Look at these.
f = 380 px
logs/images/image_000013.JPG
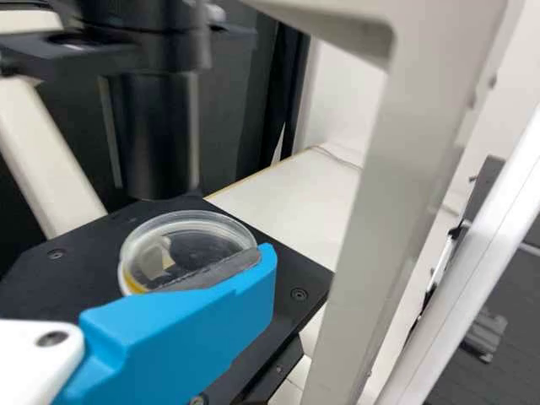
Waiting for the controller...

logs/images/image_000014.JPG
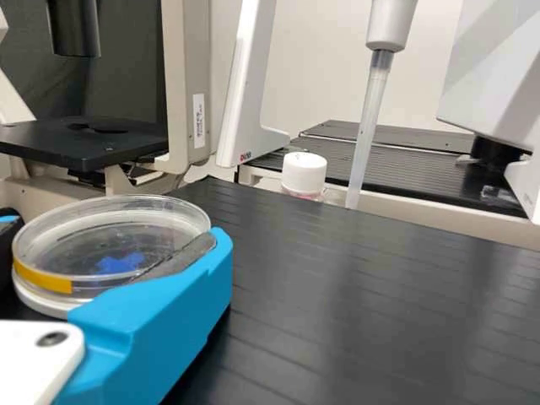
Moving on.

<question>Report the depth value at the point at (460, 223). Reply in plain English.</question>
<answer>0.333 m or so.</answer>
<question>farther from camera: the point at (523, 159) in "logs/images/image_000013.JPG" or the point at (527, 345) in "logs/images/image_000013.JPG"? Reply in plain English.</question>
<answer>The point at (527, 345) in "logs/images/image_000013.JPG", it's more distant.</answer>
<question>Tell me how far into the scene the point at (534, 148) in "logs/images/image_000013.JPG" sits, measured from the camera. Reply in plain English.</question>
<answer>It's about 0.174 m away.</answer>
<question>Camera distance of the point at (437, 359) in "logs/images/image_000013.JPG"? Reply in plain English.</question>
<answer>The camera is 0.206 m from the point at (437, 359) in "logs/images/image_000013.JPG".</answer>
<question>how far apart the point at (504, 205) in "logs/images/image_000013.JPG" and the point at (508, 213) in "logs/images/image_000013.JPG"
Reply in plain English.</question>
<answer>About 0.004 m, straight-line.</answer>
